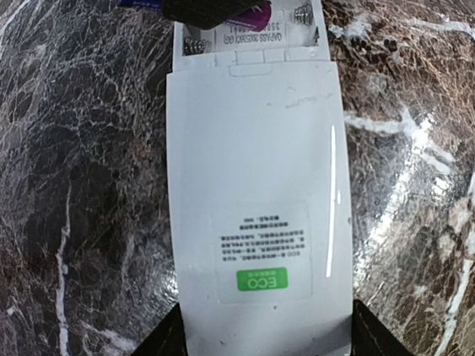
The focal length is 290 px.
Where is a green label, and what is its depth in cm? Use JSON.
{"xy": [267, 278], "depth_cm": 7.9}
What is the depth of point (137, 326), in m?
0.10
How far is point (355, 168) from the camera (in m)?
0.10
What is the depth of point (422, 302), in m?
0.09
